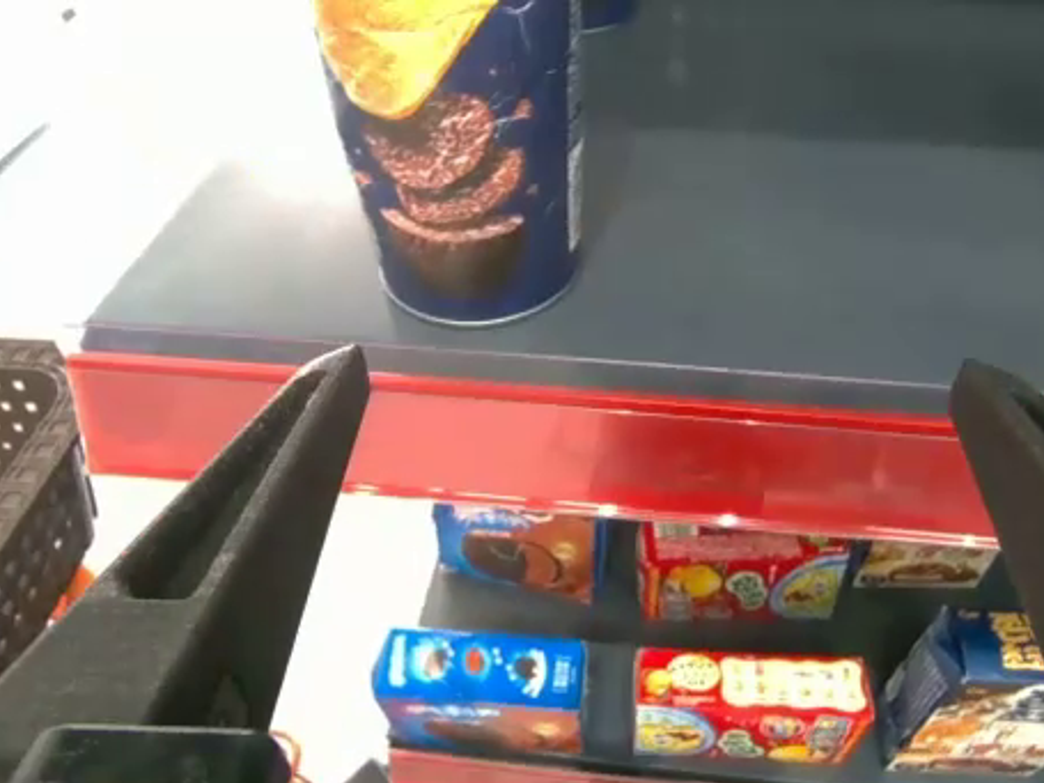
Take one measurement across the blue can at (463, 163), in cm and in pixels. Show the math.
True span ≈ 6.1 cm
Edges: (349, 163), (579, 163)
Apparent span = 579 − 349 = 230 px
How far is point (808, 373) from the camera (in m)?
0.21
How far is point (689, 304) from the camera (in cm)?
23.0
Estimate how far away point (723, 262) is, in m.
0.24
